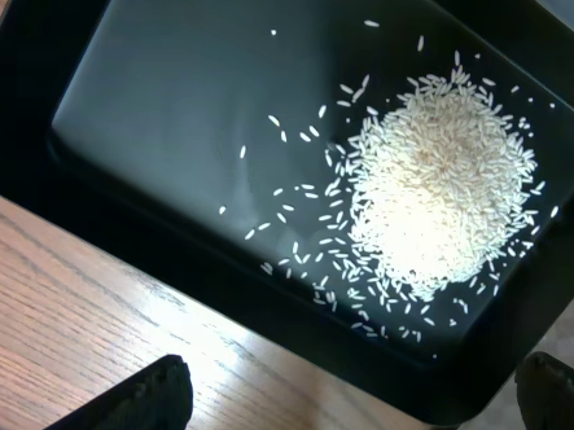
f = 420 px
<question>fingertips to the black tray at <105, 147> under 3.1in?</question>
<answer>No</answer>
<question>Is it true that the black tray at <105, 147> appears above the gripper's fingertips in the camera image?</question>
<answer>Yes</answer>
